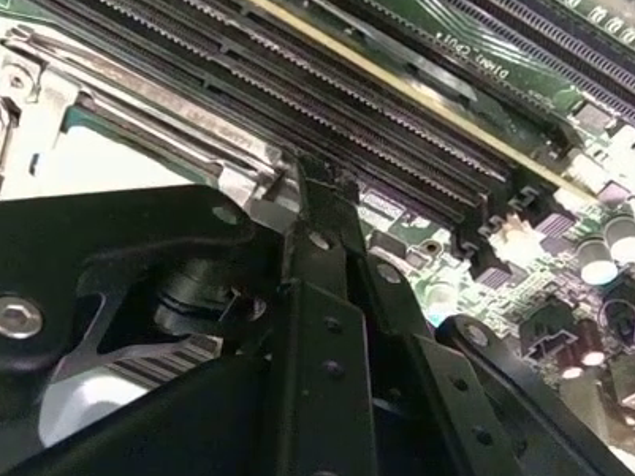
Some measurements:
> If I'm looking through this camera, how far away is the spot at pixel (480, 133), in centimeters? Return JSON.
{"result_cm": 14.0}
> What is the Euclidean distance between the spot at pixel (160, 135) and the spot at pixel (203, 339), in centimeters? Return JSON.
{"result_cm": 6.5}
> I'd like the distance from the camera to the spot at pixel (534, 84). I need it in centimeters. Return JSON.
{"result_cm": 13.8}
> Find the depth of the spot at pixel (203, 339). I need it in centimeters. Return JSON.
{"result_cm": 11.0}
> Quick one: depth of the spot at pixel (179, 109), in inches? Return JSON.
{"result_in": 5.9}
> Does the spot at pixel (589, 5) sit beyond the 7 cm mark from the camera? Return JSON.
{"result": true}
